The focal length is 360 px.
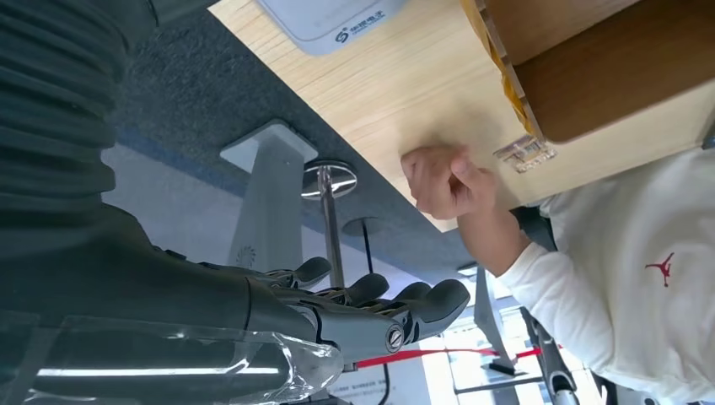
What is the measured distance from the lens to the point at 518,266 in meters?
0.625

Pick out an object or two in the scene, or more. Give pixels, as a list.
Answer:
- card [523, 153]
